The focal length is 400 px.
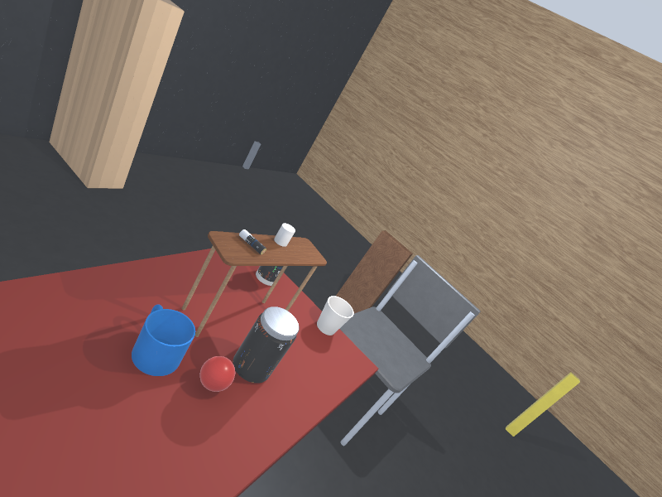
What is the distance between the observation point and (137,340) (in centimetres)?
74.4

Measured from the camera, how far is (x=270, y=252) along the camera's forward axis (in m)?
0.875

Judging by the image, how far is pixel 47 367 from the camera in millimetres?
663

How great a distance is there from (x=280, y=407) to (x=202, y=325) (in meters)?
0.238

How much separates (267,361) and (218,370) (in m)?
0.103

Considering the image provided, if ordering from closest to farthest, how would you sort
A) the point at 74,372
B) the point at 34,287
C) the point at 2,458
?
the point at 2,458 < the point at 74,372 < the point at 34,287

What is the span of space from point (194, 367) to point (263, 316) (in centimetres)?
17.3

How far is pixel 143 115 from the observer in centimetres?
246.4

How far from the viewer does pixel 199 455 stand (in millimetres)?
677

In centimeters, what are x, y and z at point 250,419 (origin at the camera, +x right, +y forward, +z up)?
(-15.7, 78.4, -33.3)

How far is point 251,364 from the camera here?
827mm

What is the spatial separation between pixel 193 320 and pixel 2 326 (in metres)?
0.336

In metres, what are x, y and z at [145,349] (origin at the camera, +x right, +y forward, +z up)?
(-0.334, 0.724, -0.181)

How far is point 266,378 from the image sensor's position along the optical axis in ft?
2.837

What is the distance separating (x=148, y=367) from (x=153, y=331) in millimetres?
82

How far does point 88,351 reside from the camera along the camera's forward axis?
721 mm

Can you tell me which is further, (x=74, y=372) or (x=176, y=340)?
(x=176, y=340)

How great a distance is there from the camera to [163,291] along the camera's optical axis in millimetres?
933

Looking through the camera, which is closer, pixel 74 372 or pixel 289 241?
pixel 74 372

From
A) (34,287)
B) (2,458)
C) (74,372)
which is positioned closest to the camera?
(2,458)

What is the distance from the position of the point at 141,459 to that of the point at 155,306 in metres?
0.276

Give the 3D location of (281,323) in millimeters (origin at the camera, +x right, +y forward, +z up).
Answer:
(-100, 819, -152)
